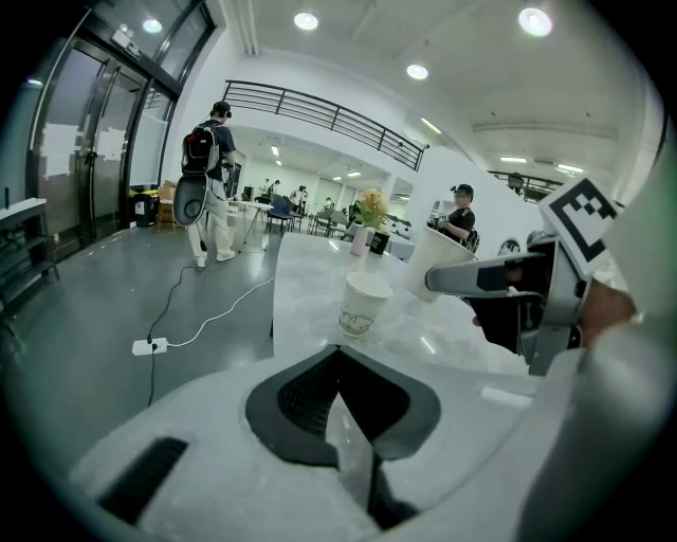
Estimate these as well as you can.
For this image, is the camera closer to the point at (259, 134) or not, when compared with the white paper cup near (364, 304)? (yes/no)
no
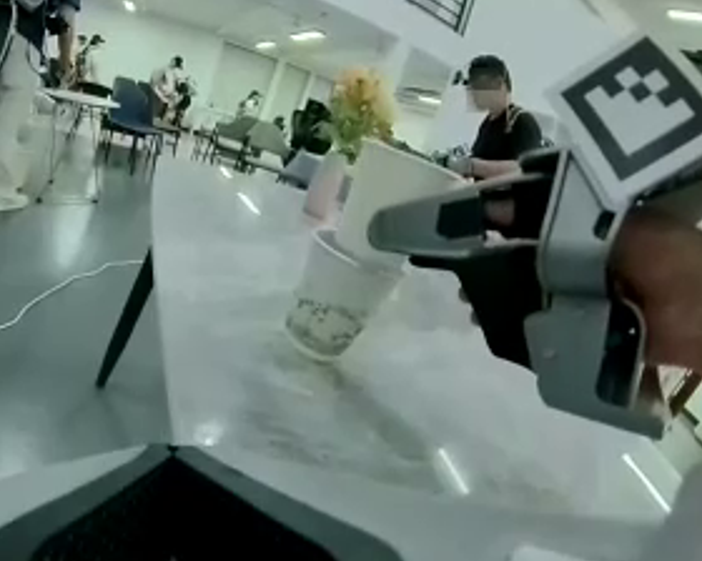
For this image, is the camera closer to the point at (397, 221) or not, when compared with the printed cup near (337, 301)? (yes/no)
yes
